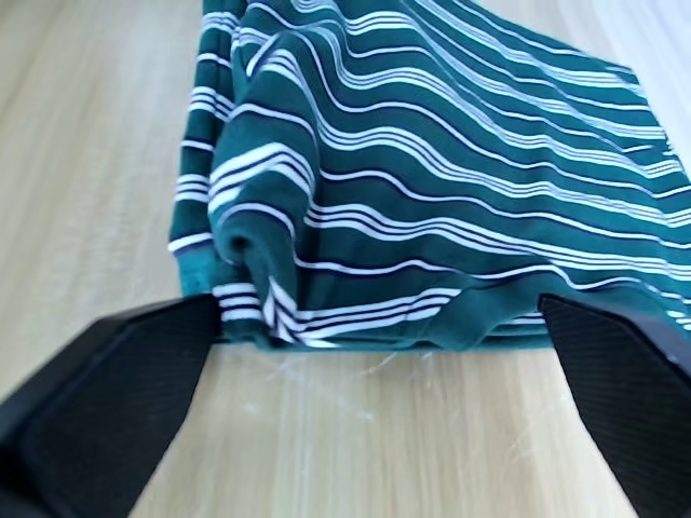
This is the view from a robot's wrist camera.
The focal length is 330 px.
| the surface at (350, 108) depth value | 5 inches |
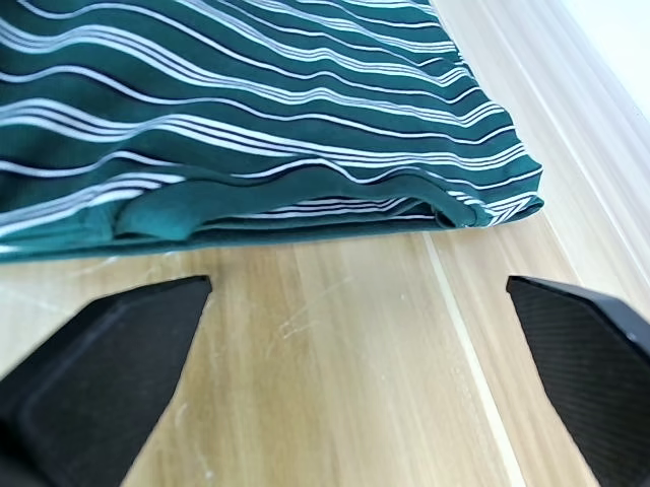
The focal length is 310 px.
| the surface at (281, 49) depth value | 7 inches |
